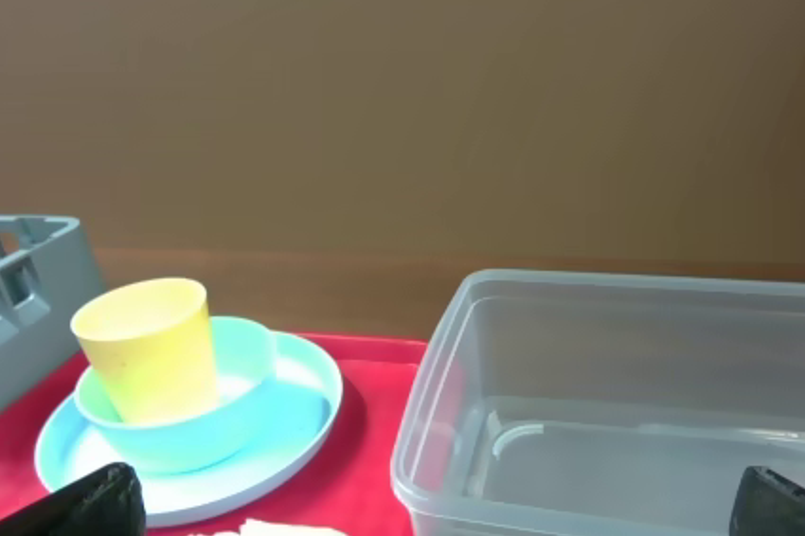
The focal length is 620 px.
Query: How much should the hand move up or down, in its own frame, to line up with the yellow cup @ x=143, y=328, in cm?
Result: Shift 10.8 centimetres down.
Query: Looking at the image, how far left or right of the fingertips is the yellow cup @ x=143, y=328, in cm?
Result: Maybe 17.3 centimetres left.
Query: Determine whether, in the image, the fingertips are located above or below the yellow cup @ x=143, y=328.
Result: The fingertips appear below the yellow cup @ x=143, y=328 in the image.
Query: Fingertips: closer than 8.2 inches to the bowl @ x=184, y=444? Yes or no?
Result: no
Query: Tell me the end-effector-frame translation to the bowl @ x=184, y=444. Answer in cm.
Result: Shift 14.3 centimetres left, 16.0 centimetres down and 19.8 centimetres forward.
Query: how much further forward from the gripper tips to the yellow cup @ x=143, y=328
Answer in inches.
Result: Roughly 9.3 inches ahead of the tips.
